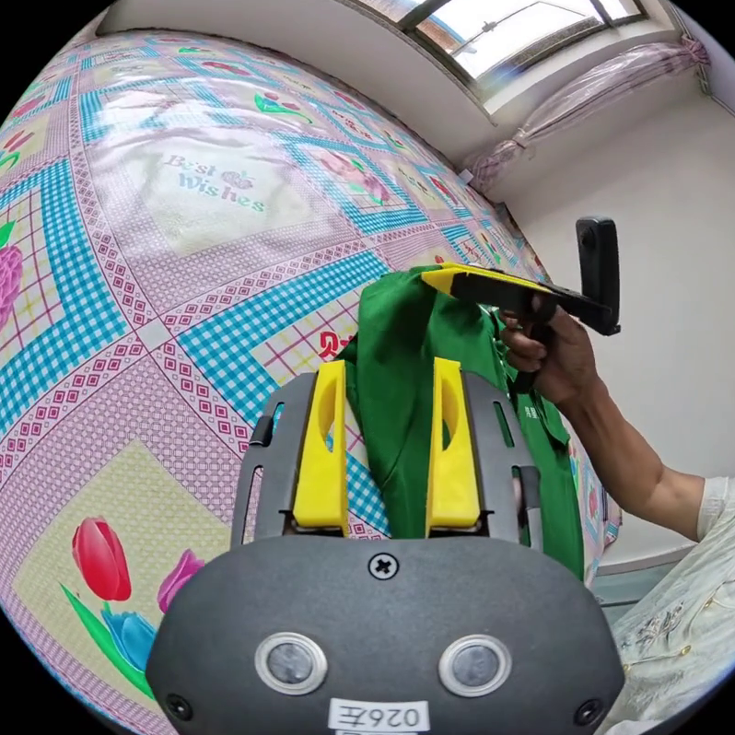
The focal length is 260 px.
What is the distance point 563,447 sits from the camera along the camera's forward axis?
18.72 inches

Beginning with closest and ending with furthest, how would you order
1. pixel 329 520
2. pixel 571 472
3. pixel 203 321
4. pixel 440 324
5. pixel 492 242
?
1. pixel 329 520
2. pixel 203 321
3. pixel 440 324
4. pixel 571 472
5. pixel 492 242

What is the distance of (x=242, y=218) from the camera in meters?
0.21

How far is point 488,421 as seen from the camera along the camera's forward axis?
0.09 m

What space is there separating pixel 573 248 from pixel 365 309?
5.276ft

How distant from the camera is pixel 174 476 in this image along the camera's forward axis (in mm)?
118

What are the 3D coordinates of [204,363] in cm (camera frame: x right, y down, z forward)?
(-10.8, -0.3, 15.4)

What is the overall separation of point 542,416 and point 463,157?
5.143 feet

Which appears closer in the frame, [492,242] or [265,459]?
[265,459]

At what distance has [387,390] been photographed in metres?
0.22

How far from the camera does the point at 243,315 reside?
0.602ft

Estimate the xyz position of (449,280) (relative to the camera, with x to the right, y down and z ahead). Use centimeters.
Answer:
(6.6, -7.2, 19.9)

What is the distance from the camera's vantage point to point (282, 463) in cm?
7.7

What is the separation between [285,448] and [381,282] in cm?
22.3

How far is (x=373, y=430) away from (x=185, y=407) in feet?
0.45

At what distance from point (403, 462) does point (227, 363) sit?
15.5cm

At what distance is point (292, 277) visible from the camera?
8.80 inches

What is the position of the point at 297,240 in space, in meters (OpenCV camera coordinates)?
(-0.073, -0.129, 0.244)

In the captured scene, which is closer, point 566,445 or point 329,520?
point 329,520

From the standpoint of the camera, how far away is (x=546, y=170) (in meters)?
1.13

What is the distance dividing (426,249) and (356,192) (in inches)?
6.04

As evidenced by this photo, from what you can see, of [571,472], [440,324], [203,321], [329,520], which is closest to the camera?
[329,520]

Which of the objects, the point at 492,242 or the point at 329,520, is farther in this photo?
the point at 492,242
